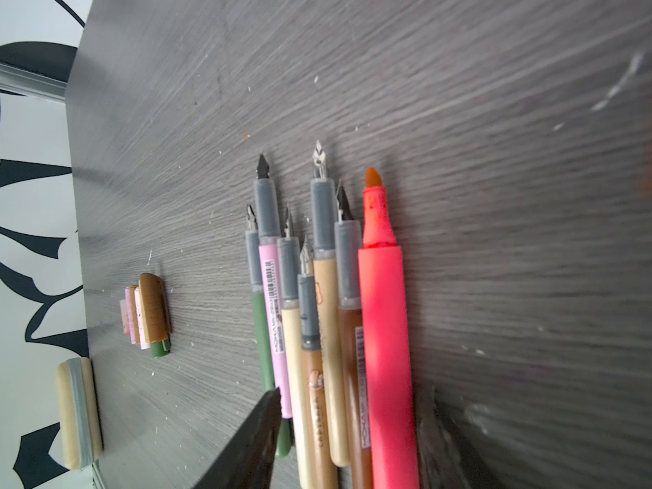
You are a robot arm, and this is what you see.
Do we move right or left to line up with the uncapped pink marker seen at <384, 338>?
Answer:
right
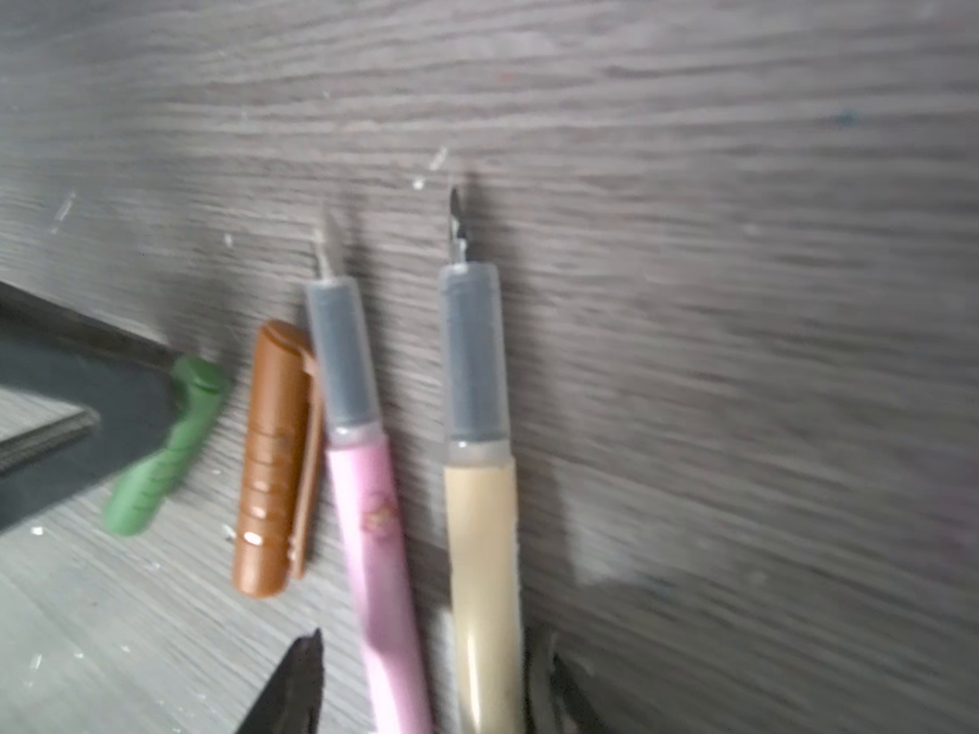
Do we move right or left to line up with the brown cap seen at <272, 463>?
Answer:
left
